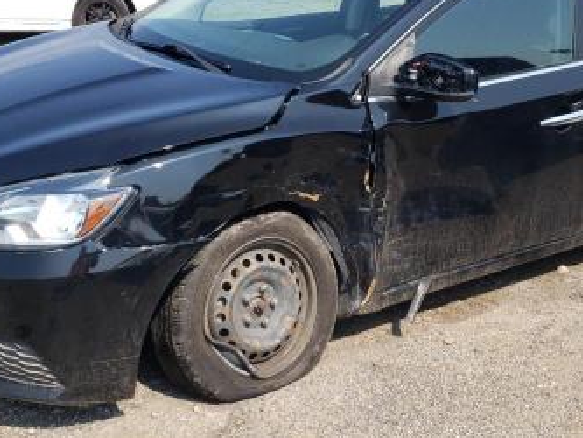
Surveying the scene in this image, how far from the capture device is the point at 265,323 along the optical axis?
11.1 ft

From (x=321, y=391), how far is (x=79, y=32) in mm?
2114

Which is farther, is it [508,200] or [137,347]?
[508,200]

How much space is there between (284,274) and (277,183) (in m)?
0.35

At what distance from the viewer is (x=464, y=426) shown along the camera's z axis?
11.0 ft

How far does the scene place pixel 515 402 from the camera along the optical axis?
11.6ft

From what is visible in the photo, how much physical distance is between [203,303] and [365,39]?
1213 mm

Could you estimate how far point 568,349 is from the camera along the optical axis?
3.96 m

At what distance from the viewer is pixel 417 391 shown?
11.7 feet

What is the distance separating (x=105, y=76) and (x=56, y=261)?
3.18 feet

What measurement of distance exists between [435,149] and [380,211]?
33 centimetres

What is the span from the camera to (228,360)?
11.0ft

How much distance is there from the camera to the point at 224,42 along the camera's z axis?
3962mm

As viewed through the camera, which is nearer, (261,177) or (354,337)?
(261,177)

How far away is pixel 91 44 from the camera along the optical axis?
4.13 meters

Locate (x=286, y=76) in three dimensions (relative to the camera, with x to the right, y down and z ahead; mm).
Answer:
(-20, -539, 3536)

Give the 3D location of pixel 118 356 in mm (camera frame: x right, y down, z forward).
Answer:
(-554, 439, 3081)

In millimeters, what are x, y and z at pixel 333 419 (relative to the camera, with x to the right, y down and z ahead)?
(151, 713, 3385)

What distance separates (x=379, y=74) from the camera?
351 cm

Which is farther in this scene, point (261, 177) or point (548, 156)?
point (548, 156)

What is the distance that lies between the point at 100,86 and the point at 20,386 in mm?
1106
